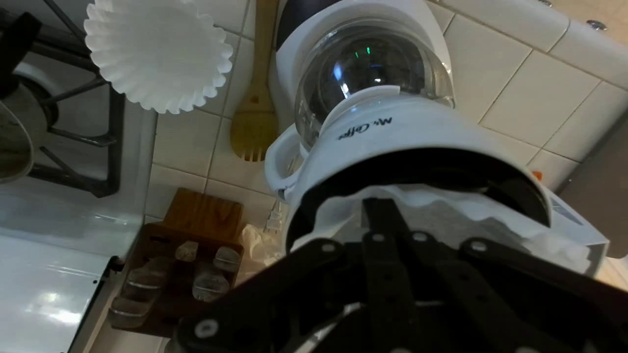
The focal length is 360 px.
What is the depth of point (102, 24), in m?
0.375
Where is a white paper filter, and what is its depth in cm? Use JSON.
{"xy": [456, 215], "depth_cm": 15.6}
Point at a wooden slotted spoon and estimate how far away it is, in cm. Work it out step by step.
Pixel: (255, 117)
Edge pixels: (254, 30), (254, 162)
Span in the image = 162 - 30 = 132 px
Real span ≈ 18.4 cm
Depth = focal length × real span / span in the image = 360 × 18.4 / 132 = 50.2 cm
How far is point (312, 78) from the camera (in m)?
0.353
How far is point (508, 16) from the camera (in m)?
0.420
